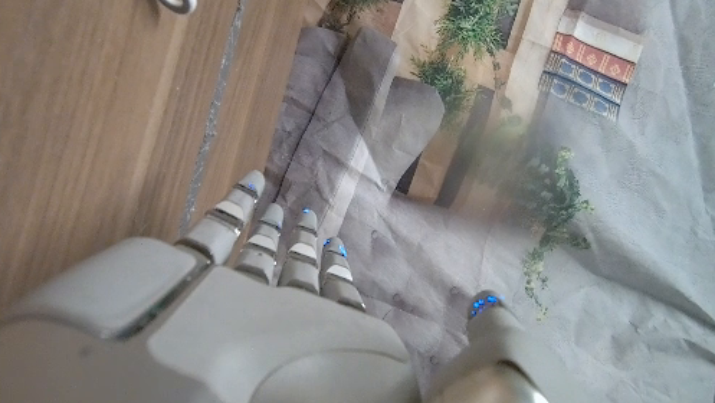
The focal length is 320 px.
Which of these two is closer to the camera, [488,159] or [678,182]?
[488,159]

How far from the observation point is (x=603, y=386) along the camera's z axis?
0.560 meters

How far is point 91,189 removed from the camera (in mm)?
139

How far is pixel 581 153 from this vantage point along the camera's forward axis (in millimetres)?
564

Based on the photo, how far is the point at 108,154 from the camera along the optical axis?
14.5 centimetres

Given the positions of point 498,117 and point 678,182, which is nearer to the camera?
point 498,117

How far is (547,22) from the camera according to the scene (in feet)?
1.857

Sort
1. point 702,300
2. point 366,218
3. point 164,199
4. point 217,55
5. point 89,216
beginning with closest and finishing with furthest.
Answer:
point 89,216 → point 164,199 → point 217,55 → point 366,218 → point 702,300

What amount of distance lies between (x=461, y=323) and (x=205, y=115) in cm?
47.6

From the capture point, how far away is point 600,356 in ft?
1.888

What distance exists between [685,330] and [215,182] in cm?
76.7

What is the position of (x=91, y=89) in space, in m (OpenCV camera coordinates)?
(-0.113, -0.044, 0.127)

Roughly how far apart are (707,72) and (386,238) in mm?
586

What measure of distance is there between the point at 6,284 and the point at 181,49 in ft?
0.466

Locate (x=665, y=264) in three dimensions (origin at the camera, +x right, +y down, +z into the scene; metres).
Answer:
(0.500, 0.096, 0.574)

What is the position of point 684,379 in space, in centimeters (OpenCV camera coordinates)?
(53.8, 27.4, 58.0)

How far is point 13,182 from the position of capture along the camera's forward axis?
0.102m

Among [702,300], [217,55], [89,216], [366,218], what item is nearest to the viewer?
[89,216]

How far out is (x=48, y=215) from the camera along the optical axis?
0.119 m

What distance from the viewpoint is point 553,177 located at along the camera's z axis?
542 millimetres

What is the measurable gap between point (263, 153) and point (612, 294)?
2.056ft

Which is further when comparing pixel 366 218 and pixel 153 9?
pixel 366 218

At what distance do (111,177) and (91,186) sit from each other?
13mm
